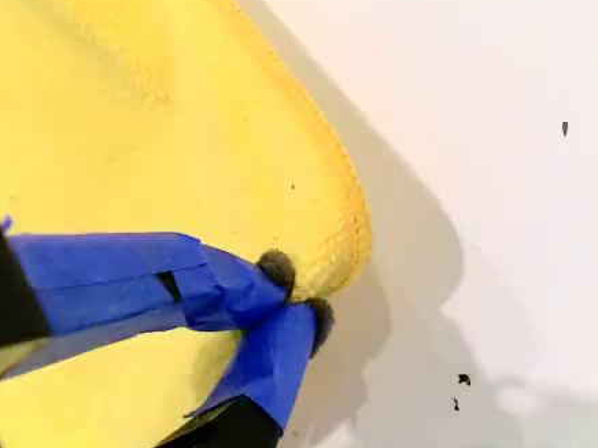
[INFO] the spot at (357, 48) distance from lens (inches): 7
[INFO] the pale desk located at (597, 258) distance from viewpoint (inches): 6
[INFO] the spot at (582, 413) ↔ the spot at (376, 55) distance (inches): 4
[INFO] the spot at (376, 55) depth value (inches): 7
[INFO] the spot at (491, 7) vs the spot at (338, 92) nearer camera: spot at (491, 7)
